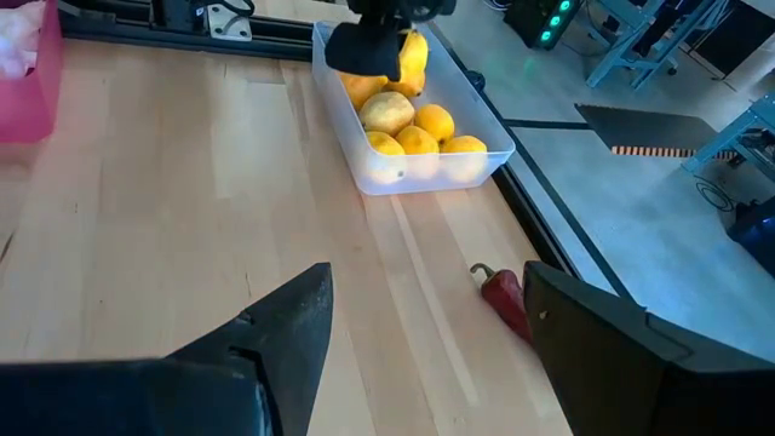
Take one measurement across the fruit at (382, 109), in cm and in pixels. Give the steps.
Actual span ≈ 5.0 cm
Edge pixels: (373, 97), (399, 130)
Span in the image = √((399 − 373)² + (130 − 97)²) = 42 px
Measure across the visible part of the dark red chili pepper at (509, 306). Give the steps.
Actual span ≈ 7.5 cm
Edge pixels: (491, 268), (527, 342)
Span in the image = √((527 − 491)² + (342 − 268)²) = 82 px
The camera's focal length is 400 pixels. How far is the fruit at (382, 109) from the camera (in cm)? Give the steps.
Depth = focal length × actual span / span in the image = 400 × 5.0 / 42 = 47.6 cm
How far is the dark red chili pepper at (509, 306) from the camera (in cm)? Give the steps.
Depth = focal length × actual span / span in the image = 400 × 7.5 / 82 = 36.6 cm
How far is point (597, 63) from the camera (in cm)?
340.6
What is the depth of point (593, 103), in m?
2.943
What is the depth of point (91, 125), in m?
0.379
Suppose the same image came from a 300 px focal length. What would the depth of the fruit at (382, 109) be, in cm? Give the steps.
Depth = focal length × actual span / span in the image = 300 × 5.0 / 42 = 35.7 cm
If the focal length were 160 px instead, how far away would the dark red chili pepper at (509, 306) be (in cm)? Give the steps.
Depth = focal length × actual span / span in the image = 160 × 7.5 / 82 = 14.6 cm
